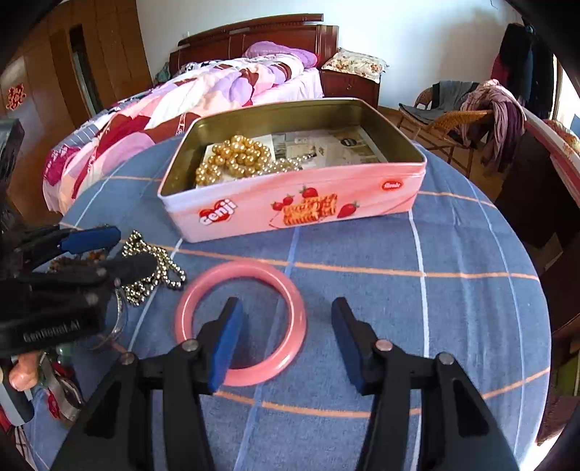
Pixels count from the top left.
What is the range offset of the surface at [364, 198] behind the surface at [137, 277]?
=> About 28 mm further away.
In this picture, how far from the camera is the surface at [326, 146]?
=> Somewhere near 222 mm.
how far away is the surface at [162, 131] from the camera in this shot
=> Around 486 mm.
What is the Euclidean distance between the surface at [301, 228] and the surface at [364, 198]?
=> Looks like 51 mm.
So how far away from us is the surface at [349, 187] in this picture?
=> Close to 137 mm.
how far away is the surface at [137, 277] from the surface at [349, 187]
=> About 148 mm.
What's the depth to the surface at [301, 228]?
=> About 163 mm.
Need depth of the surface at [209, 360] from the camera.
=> The surface at [209, 360] sits about 67 mm away.
